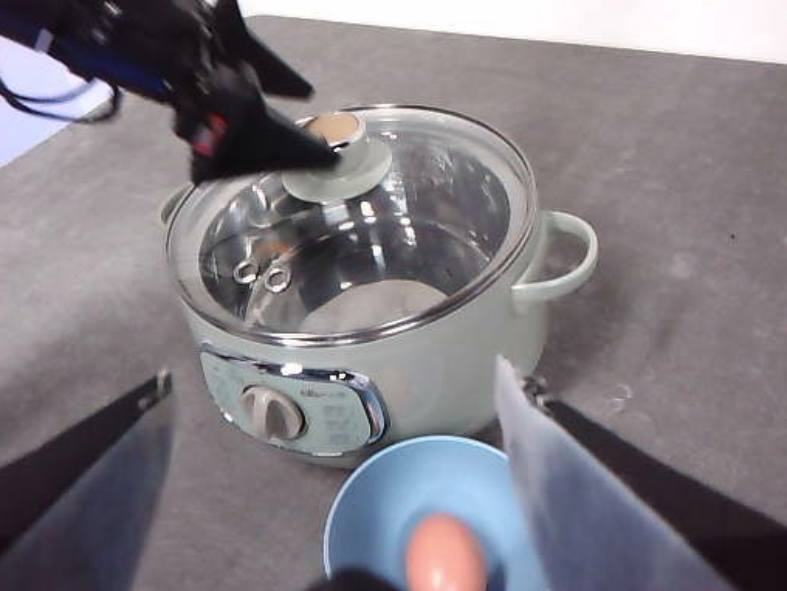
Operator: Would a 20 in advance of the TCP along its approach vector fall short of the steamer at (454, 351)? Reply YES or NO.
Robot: NO
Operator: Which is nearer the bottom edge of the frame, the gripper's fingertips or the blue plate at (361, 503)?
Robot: The blue plate at (361, 503)
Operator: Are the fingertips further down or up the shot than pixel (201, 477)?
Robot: Up
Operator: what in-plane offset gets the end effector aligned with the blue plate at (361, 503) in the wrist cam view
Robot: Right by 0.4 in and down by 7.9 in
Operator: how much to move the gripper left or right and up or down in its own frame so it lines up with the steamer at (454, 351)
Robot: Right by 2.5 in and down by 4.6 in
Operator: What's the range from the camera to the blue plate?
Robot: 15.5 in
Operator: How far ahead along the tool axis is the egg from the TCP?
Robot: 6.3 in
